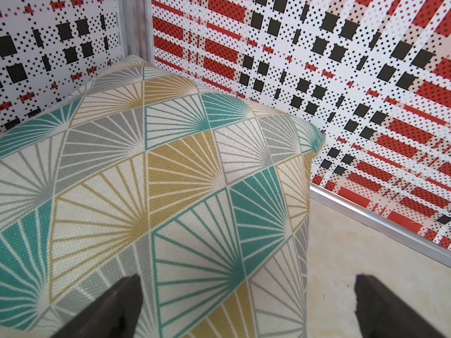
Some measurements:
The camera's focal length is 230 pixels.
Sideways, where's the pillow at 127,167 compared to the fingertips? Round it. The sideways correction needed to align the end effector with the pillow at 127,167 is 10 cm to the left.
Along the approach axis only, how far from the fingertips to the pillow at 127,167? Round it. The forward offset of the pillow at 127,167 from the gripper's fingertips along the gripper's pointing direction is 11 cm.
